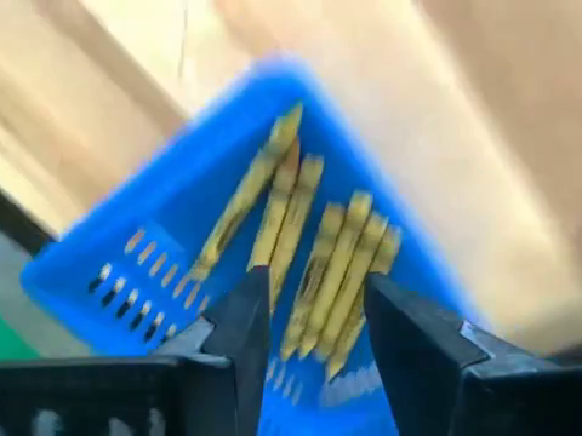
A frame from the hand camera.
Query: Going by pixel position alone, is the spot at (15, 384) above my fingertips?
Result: No.
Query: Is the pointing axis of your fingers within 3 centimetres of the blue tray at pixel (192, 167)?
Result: no
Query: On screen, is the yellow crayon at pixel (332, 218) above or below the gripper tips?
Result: In the image, the yellow crayon at pixel (332, 218) is above the gripper tips.
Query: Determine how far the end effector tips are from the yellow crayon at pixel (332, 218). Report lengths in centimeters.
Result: Close to 5.6 centimetres.
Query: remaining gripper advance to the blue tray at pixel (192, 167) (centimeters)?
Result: I'd say 4.9 centimetres.
